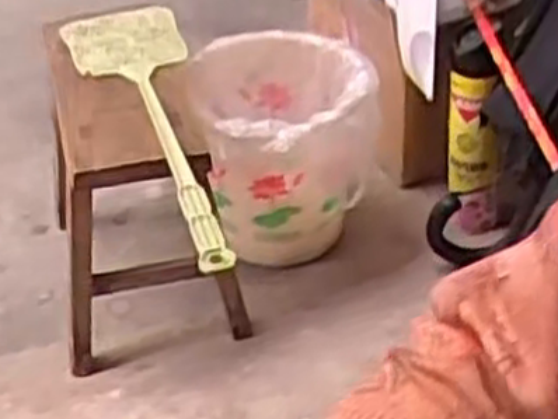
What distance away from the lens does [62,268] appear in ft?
4.356

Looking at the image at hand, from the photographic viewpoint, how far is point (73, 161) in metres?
1.021

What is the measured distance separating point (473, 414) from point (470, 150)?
89.5 centimetres

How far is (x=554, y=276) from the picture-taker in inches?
13.63

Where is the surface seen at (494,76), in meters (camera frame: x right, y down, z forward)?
(0.232, -0.143, 1.169)

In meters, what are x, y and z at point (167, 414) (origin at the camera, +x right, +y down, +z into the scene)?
(-0.121, 0.221, 1.142)

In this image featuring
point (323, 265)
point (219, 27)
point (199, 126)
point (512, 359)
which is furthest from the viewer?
point (219, 27)

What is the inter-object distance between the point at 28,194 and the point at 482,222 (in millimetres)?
582

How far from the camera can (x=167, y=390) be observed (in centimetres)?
116.6

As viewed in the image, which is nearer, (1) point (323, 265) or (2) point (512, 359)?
(2) point (512, 359)

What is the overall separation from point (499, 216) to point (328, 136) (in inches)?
10.93

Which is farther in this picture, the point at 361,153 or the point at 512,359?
the point at 361,153

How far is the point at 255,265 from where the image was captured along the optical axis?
1.294 metres

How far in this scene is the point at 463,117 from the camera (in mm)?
1229

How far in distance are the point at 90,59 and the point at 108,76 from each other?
0.089 feet

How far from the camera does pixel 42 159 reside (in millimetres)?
1447

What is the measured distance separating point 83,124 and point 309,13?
1.566ft

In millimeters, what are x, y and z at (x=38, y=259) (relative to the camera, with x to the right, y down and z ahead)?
(-303, 64, 1343)

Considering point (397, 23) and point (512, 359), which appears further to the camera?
point (397, 23)

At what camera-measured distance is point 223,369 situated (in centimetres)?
117.4

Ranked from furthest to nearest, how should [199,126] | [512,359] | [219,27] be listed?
1. [219,27]
2. [199,126]
3. [512,359]

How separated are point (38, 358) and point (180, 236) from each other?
267 mm

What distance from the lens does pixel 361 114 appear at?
1.146 metres
